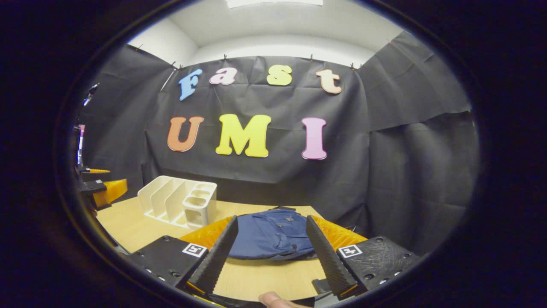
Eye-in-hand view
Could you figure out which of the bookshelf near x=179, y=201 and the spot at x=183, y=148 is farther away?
The spot at x=183, y=148.
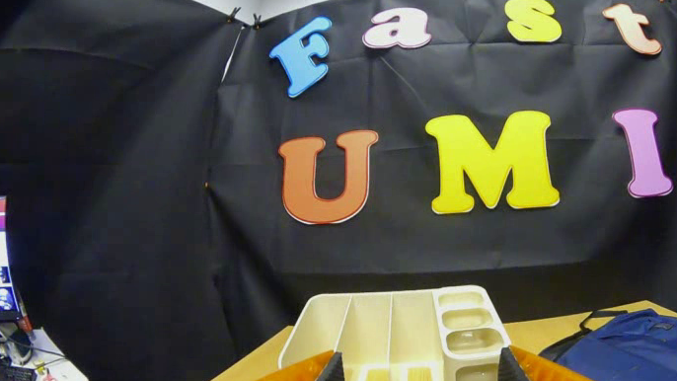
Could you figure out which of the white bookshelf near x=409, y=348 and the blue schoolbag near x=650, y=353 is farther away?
The white bookshelf.
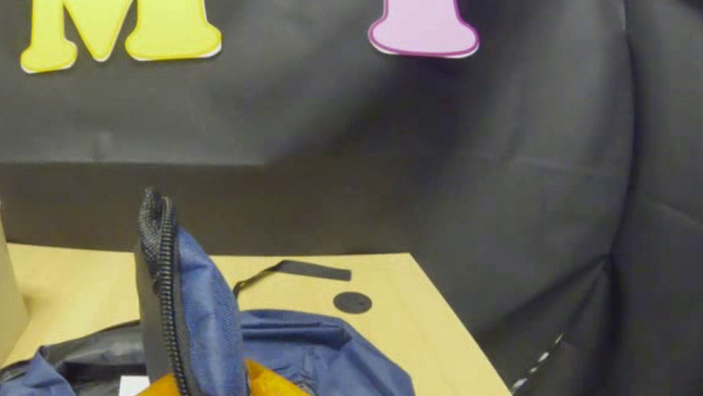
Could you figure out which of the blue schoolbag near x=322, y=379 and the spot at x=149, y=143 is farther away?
The spot at x=149, y=143.
